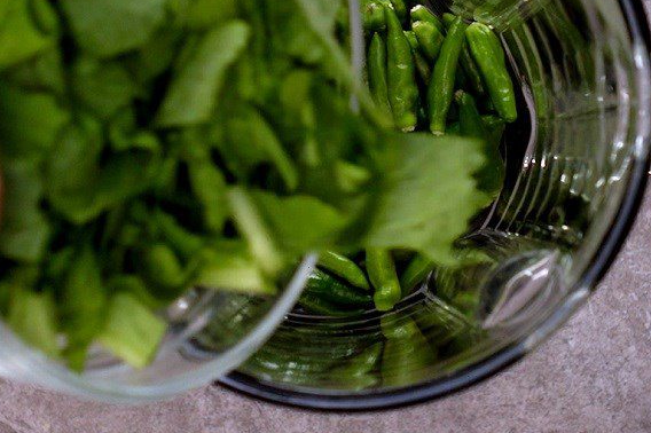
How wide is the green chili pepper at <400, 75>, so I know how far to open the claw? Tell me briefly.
About 10 mm across.
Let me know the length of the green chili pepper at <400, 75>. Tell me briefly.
42 mm, roughly.
